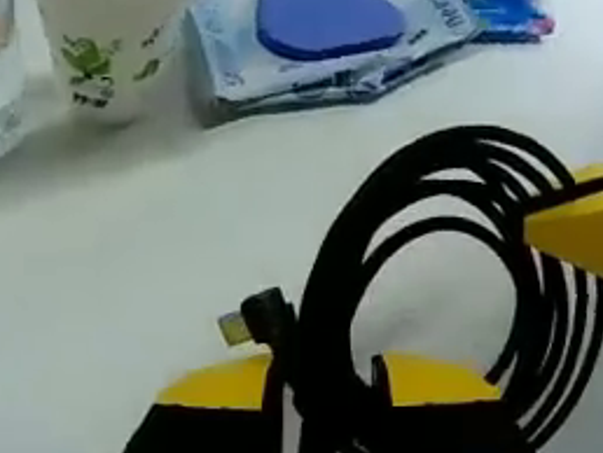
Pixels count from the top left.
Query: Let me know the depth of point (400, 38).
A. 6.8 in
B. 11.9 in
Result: B
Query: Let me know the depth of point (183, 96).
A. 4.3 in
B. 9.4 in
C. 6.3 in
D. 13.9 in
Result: B
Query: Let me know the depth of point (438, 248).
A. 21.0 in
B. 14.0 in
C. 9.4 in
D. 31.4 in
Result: C
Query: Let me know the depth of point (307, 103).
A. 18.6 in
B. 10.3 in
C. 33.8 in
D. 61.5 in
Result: B
